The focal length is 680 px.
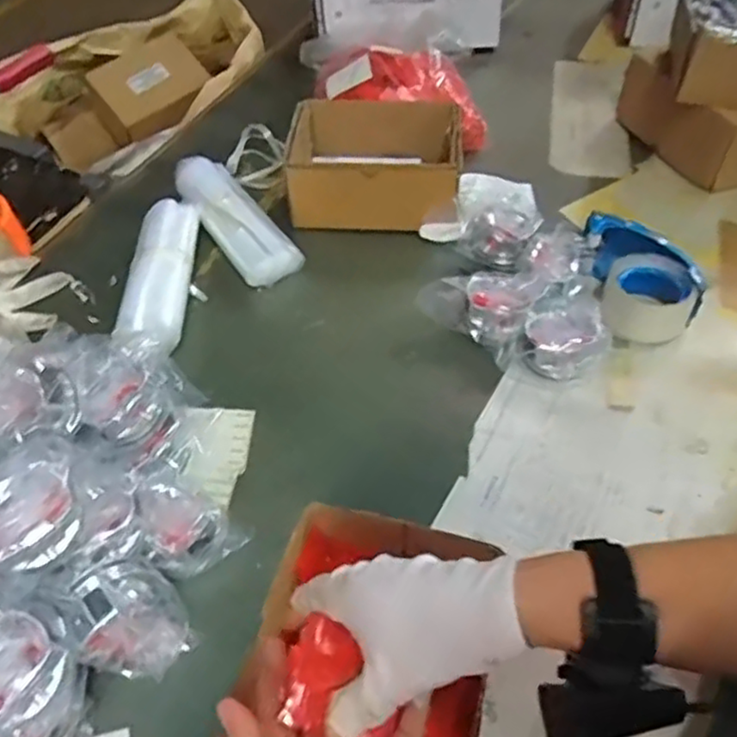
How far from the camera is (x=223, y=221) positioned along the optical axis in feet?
2.565

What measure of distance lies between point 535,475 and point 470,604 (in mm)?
280

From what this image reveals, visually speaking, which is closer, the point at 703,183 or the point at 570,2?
the point at 703,183

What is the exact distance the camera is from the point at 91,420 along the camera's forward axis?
1.887ft

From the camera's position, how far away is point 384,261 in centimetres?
79.0

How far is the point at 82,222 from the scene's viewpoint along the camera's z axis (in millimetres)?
822

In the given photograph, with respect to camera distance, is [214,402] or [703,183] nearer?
[214,402]

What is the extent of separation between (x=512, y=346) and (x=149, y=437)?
0.354 meters

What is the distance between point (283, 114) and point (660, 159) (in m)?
0.572

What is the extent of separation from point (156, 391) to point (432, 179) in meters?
0.385

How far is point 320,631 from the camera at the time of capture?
400 mm

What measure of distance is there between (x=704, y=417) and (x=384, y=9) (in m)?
0.767

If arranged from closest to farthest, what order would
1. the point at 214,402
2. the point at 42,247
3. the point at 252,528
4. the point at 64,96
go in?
the point at 252,528, the point at 214,402, the point at 42,247, the point at 64,96

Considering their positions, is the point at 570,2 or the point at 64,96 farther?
the point at 64,96

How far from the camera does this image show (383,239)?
0.811m

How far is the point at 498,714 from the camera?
49.8cm

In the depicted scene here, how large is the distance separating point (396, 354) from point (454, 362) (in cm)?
6.1

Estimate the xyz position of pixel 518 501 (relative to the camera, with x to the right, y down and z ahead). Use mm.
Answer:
(130, 116, 593)

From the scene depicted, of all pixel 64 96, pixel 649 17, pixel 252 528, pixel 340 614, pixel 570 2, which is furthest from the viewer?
pixel 64 96

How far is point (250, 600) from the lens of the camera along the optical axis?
1.831ft

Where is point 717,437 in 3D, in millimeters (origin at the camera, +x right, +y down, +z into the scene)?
(319, 63, 622)

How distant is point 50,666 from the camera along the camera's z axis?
462mm

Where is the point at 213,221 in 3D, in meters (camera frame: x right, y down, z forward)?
(-0.180, -0.171, 0.792)
